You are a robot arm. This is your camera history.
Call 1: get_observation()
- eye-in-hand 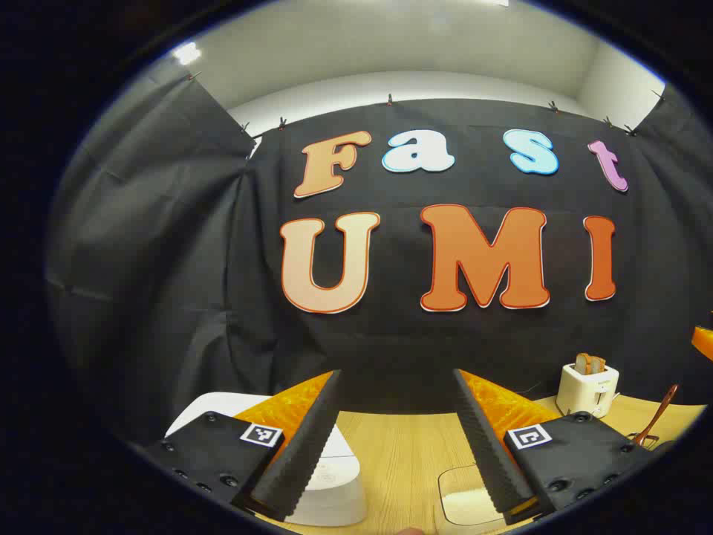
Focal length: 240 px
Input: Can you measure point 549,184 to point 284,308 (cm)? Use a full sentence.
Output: The segment joining point 549,184 and point 284,308 has a length of 94.6 cm.
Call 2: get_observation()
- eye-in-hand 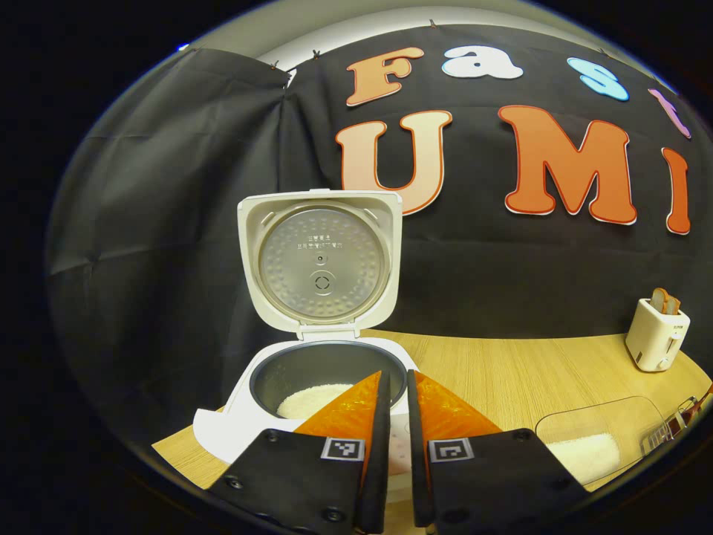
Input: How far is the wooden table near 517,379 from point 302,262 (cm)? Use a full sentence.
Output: The distance of the wooden table near 517,379 from point 302,262 is about 53.1 cm.
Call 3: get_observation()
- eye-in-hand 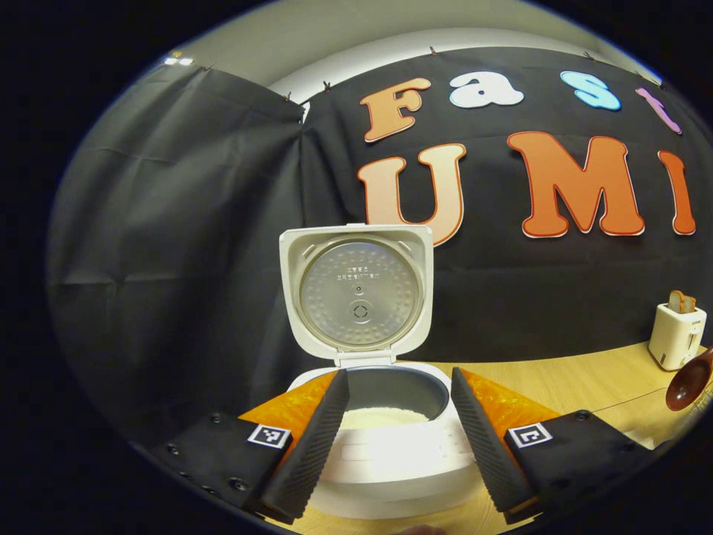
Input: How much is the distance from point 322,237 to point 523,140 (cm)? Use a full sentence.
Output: In the real scene, point 322,237 and point 523,140 are separated by 56.4 cm, point to point.
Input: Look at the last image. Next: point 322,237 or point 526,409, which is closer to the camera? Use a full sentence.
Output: Looking at point 322,237 and point 526,409, the camera sits closer to point 526,409.
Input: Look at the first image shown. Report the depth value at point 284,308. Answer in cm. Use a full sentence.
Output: Measured from the camera, point 284,308 is 76.2 cm away.
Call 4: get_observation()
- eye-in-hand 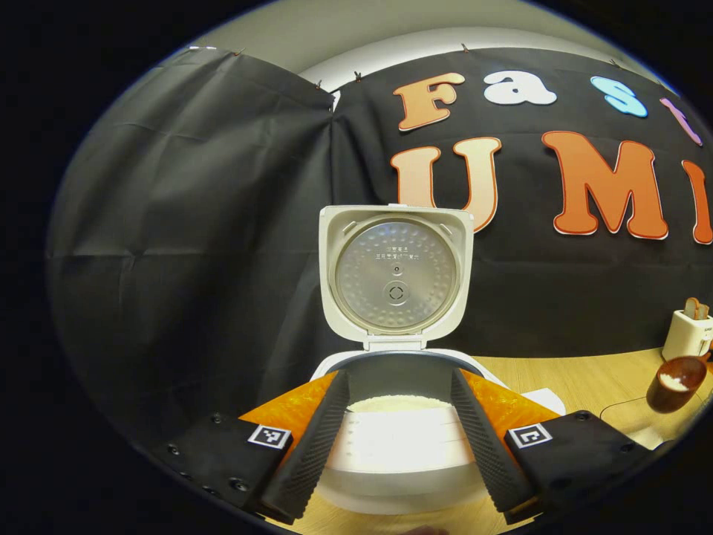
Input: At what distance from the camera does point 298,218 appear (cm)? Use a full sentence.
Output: The estimated depth of point 298,218 from the camera is 84.3 cm.
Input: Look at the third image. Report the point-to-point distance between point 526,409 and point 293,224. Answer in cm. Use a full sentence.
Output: The distance of point 526,409 from point 293,224 is about 96.1 cm.
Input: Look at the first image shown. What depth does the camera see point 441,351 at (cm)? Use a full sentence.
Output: From the lens, point 441,351 is about 54.4 cm away.
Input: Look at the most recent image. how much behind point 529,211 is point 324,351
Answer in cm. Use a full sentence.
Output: The extra depth of point 324,351 over point 529,211 is 36.3 cm.
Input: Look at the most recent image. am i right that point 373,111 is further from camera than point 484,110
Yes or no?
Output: yes
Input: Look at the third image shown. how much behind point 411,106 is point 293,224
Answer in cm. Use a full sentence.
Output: From the camera, point 293,224 is more distant than point 411,106 by 29.4 cm.
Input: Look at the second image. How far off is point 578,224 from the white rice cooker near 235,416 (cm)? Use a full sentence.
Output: A string stretched from the white rice cooker near 235,416 to point 578,224 would measure 69.6 cm.
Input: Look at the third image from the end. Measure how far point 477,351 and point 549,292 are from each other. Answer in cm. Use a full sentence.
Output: The vector from point 477,351 to point 549,292 has a length of 26.8 cm.
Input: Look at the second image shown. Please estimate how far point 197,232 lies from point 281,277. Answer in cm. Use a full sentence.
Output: In the real scene, point 197,232 and point 281,277 are separated by 46.3 cm, point to point.
